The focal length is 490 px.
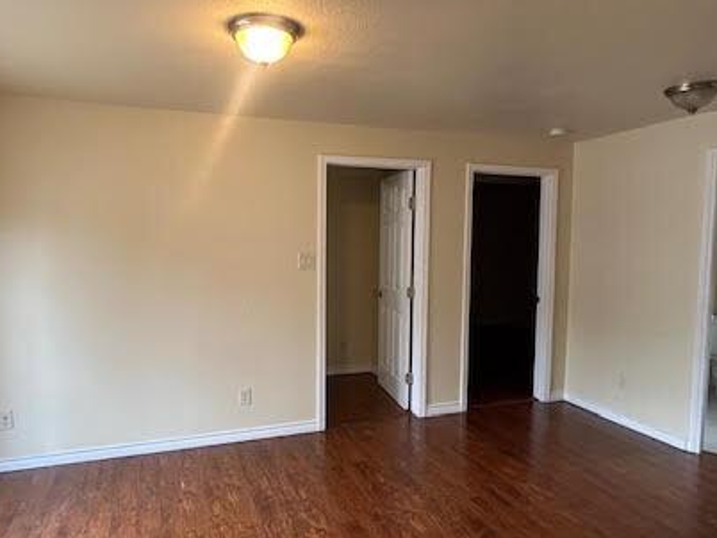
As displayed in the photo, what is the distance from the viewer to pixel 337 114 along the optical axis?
3412 millimetres

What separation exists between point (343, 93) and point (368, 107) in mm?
359

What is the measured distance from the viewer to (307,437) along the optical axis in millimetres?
3644

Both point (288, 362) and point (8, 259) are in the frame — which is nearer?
point (8, 259)

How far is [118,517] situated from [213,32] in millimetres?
2447

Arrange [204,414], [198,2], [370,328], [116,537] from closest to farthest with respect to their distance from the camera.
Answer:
[198,2]
[116,537]
[204,414]
[370,328]

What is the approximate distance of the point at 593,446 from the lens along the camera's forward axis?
3644mm

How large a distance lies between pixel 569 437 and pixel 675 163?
2118 millimetres

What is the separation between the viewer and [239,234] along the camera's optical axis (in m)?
3.44

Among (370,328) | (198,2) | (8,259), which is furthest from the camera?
(370,328)

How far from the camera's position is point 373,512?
2.70m

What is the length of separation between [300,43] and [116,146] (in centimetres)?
163

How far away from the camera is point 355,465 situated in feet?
10.6

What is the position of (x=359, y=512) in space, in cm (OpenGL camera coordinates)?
(-1, -133, -269)

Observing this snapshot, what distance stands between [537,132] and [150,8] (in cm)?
311

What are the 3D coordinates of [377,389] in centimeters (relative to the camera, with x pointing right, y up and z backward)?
(16, -118, -485)

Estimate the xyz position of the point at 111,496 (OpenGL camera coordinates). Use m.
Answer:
(-1.42, -1.30, -2.73)

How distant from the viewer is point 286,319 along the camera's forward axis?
11.9 ft

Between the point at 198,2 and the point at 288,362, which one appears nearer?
the point at 198,2

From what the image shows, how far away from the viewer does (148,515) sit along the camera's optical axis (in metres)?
2.56

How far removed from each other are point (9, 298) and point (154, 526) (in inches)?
64.9

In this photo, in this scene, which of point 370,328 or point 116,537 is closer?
point 116,537

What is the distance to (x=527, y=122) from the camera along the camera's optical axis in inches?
143
